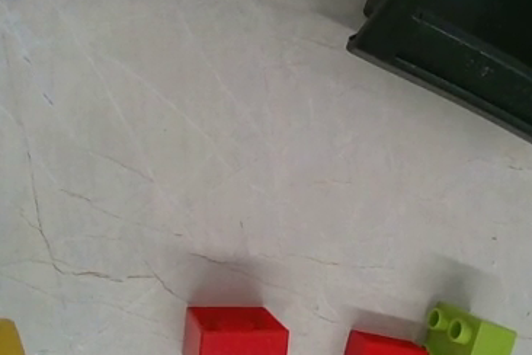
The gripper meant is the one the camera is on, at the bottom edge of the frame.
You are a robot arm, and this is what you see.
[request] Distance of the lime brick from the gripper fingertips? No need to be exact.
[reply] 16 cm
